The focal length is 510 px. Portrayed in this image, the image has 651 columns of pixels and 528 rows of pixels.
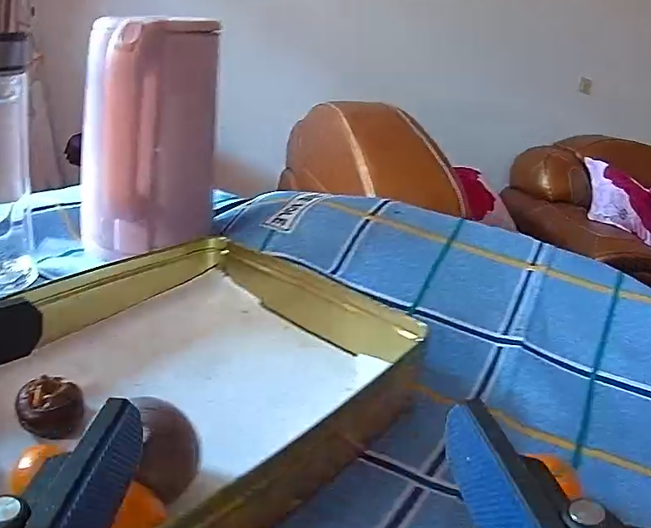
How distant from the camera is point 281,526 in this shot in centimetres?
21.1

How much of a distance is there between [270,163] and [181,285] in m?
2.204

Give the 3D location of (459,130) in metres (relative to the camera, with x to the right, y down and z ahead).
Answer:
(0.701, -0.695, 2.541)

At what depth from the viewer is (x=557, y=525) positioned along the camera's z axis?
0.076 m

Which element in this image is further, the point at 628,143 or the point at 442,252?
the point at 628,143

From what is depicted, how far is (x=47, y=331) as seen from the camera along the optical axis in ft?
0.968

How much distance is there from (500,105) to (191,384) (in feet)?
8.539

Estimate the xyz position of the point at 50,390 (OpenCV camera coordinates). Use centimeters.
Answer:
(-14.0, 6.5, 23.0)

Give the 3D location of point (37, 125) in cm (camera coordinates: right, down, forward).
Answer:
(-128.9, -63.8, 198.8)

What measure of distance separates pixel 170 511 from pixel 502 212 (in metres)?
1.977

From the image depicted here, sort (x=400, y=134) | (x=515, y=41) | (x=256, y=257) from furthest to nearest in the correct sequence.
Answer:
(x=515, y=41)
(x=400, y=134)
(x=256, y=257)

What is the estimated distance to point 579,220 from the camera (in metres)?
2.088

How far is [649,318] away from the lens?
1.127 feet

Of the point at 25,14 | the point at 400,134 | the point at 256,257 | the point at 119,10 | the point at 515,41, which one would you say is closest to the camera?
the point at 256,257

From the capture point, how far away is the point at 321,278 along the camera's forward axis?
1.141 ft

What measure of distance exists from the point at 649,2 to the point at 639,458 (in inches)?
126.04

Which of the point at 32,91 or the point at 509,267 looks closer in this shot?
the point at 509,267

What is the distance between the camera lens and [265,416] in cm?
27.6

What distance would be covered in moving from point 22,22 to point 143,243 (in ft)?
6.859

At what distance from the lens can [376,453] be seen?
10.47 inches

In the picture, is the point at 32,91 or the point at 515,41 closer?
the point at 32,91

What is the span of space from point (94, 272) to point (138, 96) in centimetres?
13.4

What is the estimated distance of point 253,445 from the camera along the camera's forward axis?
0.828 ft
